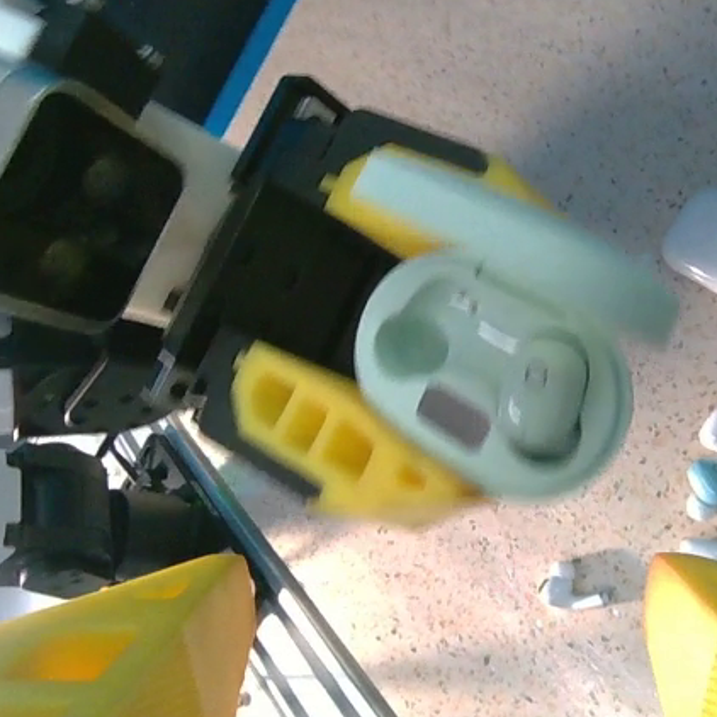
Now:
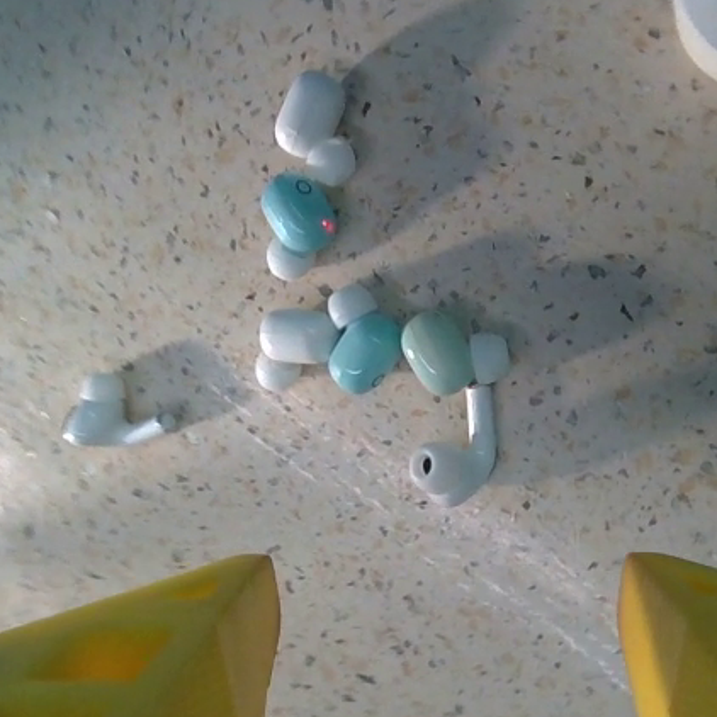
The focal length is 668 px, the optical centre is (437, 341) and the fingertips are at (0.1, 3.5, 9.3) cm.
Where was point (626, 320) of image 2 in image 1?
out of view
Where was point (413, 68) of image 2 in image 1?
out of view
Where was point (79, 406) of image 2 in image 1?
[549, 579]
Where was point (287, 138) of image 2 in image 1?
[709, 439]
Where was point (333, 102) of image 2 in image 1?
out of view
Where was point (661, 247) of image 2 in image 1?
out of view
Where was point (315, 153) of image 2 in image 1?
out of view
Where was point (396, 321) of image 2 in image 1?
out of view
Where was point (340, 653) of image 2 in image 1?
out of view
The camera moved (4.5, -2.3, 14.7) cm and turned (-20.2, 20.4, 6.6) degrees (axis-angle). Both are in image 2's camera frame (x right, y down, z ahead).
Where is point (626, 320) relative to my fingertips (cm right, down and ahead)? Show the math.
Same point in image 1: out of view, so can't triangulate
Estimated depth: about 15.7 cm
Right of the camera = (x - centre x) * depth / focal length = (626 - 437) * 15.7 / 668 = 4.4 cm
Down from the camera = (y - centre y) * depth / focal length = (320 - 341) * 15.7 / 668 = -0.5 cm
From the fingertips = (right, down, depth) - fingertips = (4.4, -0.5, 15.7) - (0.1, 3.5, 9.3) = (4.3, -4.0, 6.4) cm
Between the fingers? no
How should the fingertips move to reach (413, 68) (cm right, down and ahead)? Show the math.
Same point in image 1: out of view, so can't triangulate
Estimated depth: about 16.6 cm
Right of the camera = (x - centre x) * depth / focal length = (413 - 437) * 16.6 / 668 = -0.6 cm
Down from the camera = (y - centre y) * depth / focal length = (68 - 341) * 16.6 / 668 = -6.8 cm
From the fingertips = (right, down, depth) - fingertips = (-0.6, -6.8, 16.6) - (0.1, 3.5, 9.3) = (-0.7, -10.3, 7.3) cm
Between the fingers? no
